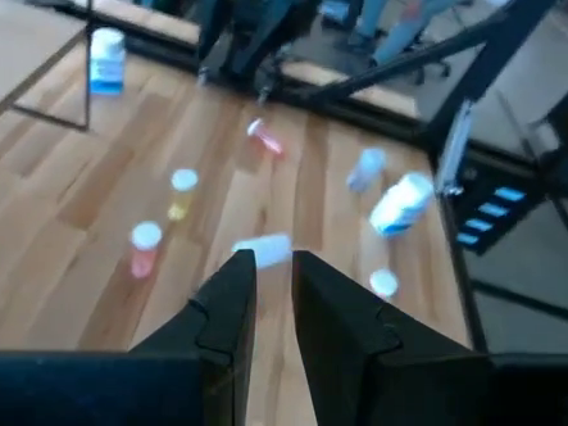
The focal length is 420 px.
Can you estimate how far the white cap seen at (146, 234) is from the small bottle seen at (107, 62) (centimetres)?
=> The straight-line distance between the small bottle seen at (107, 62) and the white cap seen at (146, 234) is 31.2 cm.
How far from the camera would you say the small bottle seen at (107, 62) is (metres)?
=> Measured from the camera, the small bottle seen at (107, 62) is 0.578 m away.
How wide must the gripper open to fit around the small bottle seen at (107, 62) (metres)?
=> The breadth of the small bottle seen at (107, 62) is about 0.047 m.
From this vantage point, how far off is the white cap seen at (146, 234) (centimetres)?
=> The depth of the white cap seen at (146, 234) is 38.5 cm.
